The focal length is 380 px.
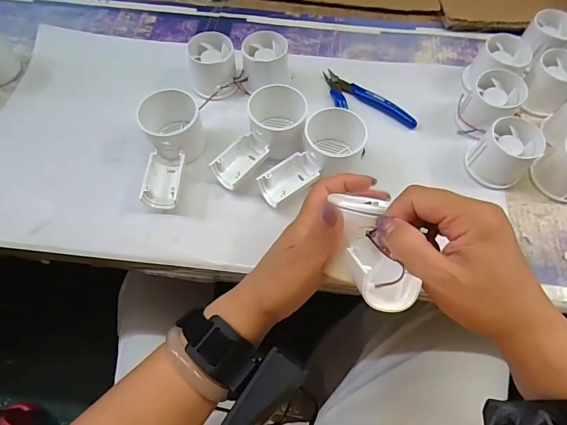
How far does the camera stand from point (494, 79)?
0.399m

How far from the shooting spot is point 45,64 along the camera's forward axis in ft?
1.524

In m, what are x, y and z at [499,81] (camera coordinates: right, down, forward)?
(0.229, -0.139, 0.398)

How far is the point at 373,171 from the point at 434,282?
0.202 m

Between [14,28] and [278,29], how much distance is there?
345 millimetres

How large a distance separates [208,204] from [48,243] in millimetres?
156

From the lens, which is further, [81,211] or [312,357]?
[312,357]

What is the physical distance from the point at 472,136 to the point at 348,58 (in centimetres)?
18.2

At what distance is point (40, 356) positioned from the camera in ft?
4.020

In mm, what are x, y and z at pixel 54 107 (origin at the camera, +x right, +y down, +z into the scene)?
(-267, -123, 439)

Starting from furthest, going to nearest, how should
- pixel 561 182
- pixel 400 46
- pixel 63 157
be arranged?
pixel 400 46
pixel 63 157
pixel 561 182

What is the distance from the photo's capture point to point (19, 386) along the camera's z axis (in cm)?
117.4

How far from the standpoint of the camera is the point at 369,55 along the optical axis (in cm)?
48.2

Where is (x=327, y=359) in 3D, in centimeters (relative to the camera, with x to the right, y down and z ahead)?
(8.3, 28.2, 71.8)

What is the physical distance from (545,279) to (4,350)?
4.555 feet

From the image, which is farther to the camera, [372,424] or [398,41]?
[398,41]

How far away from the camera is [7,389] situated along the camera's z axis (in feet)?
3.751

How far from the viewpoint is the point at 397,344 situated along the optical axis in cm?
47.6

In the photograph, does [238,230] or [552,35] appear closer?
[238,230]

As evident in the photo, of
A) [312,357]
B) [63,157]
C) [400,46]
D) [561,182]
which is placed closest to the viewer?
[561,182]

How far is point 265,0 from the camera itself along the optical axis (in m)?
0.528

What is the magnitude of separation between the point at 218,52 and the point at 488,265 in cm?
36.2

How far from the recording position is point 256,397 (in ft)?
0.905
